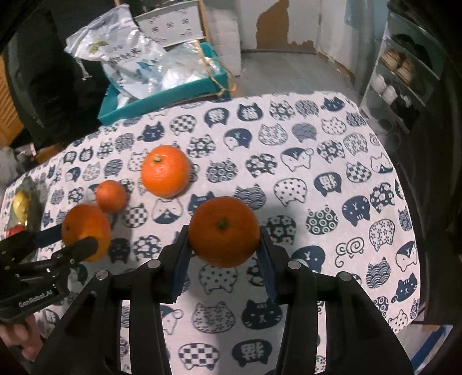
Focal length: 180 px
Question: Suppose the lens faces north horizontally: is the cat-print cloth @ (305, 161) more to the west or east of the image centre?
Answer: east

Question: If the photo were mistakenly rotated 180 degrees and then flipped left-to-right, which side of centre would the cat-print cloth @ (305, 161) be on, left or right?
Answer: right

